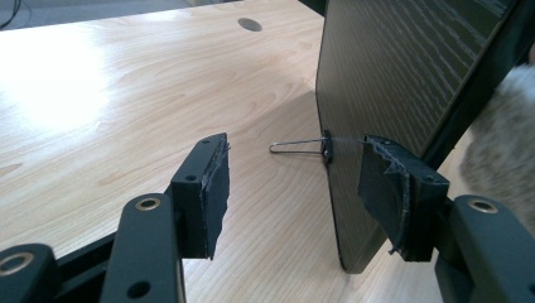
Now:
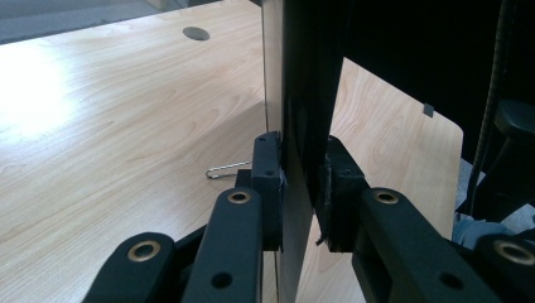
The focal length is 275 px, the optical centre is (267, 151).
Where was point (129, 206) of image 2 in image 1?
hidden
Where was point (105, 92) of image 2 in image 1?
[175, 69]
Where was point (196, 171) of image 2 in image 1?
[259, 145]
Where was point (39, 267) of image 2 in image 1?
hidden
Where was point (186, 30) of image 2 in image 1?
[240, 21]
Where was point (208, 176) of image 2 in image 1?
[271, 150]
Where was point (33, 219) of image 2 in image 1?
[126, 169]
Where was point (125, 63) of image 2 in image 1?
[190, 45]
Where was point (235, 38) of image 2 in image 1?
[284, 32]
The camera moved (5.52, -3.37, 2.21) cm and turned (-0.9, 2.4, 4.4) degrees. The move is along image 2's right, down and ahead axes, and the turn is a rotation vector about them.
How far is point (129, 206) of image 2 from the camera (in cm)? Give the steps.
Match in image 1: hidden, so can't triangulate
Estimated depth ≈ 25.9 cm
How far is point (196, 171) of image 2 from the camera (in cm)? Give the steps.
Match in image 1: (259, 145)
Lens distortion: small
Corrected for the turn = (259, 145) rotated by (0.9, -2.4, -4.4) degrees = (247, 142)
Parallax in x = 247 - 196 = 51 px
Pixels from centre = 247 - 267 = -20 px
Depth = (focal length * move right - pixels from centre * move ahead) / parallax = (275 * 5.52 - (-20) * 2.21) / 51 = (1518 - (-44.2)) / 51 = 1562.2 / 51 = 30.6 cm
